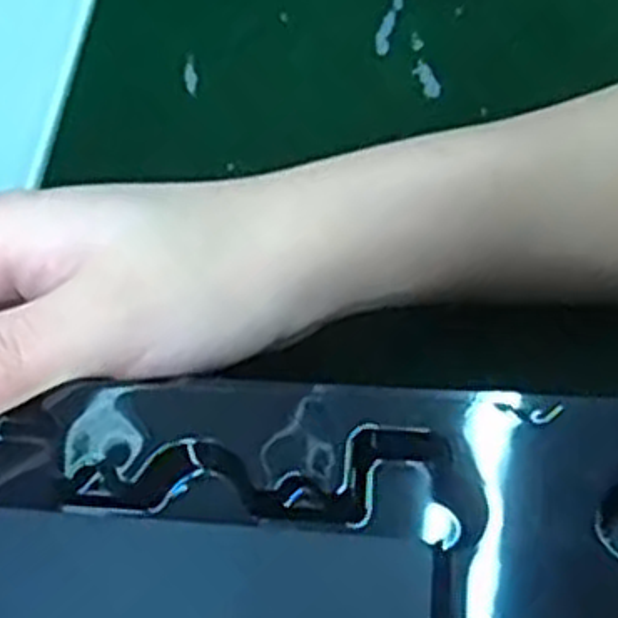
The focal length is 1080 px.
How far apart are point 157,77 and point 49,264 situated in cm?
13.2

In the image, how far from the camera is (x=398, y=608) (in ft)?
0.70

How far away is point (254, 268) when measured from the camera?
9.88 inches

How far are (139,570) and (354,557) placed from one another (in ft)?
0.14

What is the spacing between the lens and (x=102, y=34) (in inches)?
14.20

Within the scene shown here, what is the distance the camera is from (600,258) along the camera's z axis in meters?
0.26

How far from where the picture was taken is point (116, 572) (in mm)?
217

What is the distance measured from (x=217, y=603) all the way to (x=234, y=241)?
83 millimetres

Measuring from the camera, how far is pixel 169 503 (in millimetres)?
223

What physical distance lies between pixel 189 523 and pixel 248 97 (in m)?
0.17

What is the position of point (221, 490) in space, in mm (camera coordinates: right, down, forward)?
(-18, 38, 225)

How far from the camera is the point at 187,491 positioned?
0.22 meters

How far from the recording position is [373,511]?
0.22 meters

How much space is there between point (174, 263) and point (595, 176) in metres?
0.10

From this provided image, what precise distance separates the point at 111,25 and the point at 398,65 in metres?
0.10

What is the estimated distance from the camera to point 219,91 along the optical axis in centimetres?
35.1

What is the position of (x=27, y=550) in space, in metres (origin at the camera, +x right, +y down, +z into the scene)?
(-0.058, 0.050, 0.220)

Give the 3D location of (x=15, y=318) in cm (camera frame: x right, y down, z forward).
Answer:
(-6.0, 0.2, 22.1)
